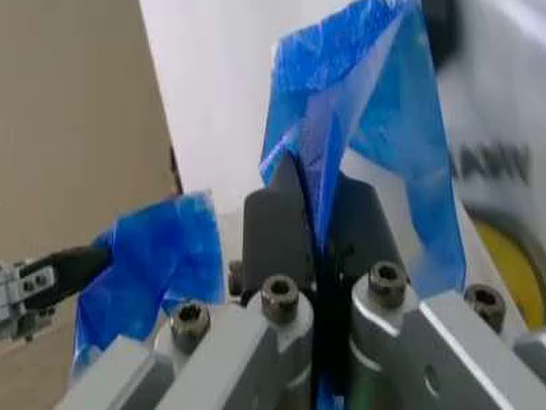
Next: the spot at pixel (516, 175) or the spot at pixel (343, 289), which is closer to the camera?
A) the spot at pixel (516, 175)
B) the spot at pixel (343, 289)
B
Next: the spot at pixel (230, 53) or the spot at pixel (533, 89), which is closer to the camera?
A) the spot at pixel (230, 53)
B) the spot at pixel (533, 89)
B
Next: the spot at pixel (19, 79) or the spot at pixel (341, 243), which is closer to the camera?
A) the spot at pixel (19, 79)
B) the spot at pixel (341, 243)
B
What's the range from the camera to the spot at pixel (135, 81)?
A) 583.6 cm
B) 226.3 cm
C) 363.4 cm
B
